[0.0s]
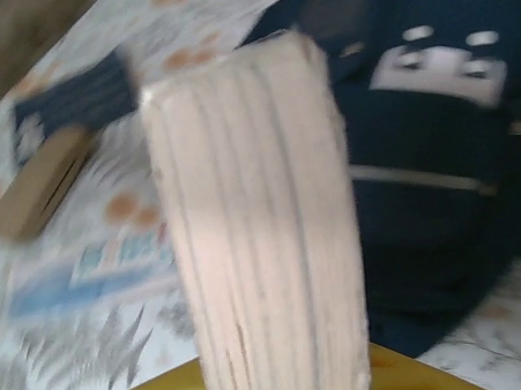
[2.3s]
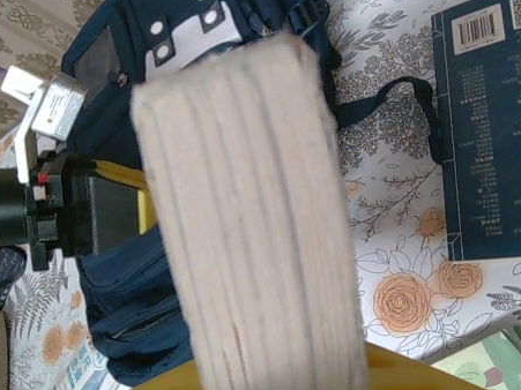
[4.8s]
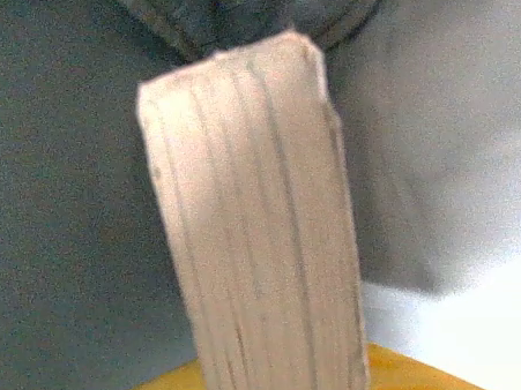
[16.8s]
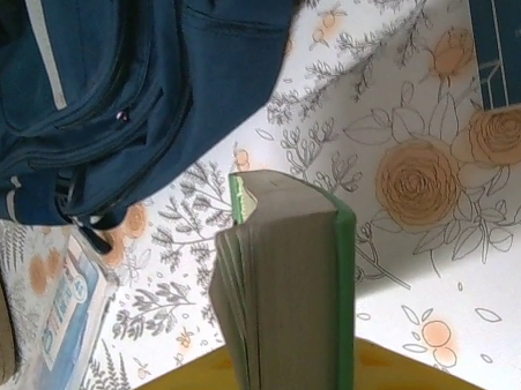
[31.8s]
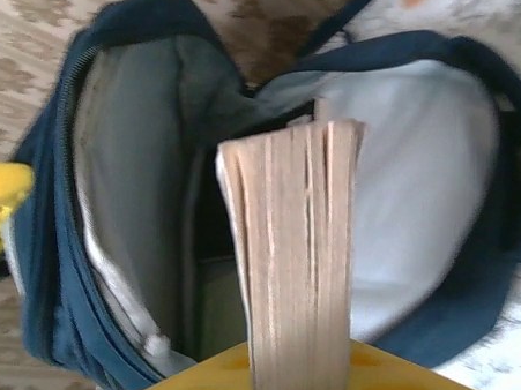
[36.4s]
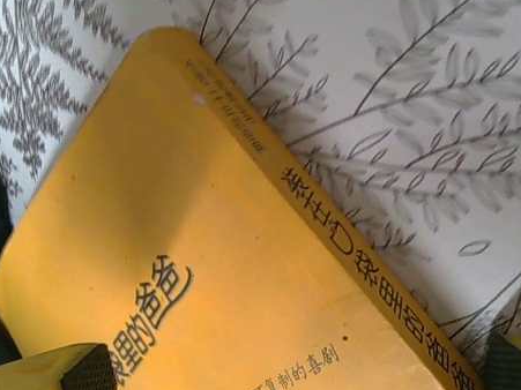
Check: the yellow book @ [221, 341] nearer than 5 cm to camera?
No.

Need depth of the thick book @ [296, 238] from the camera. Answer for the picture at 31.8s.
6 cm.

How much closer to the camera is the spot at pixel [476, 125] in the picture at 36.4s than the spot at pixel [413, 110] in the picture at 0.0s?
31 cm.

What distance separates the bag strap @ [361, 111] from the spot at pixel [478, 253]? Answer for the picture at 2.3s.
14 cm.

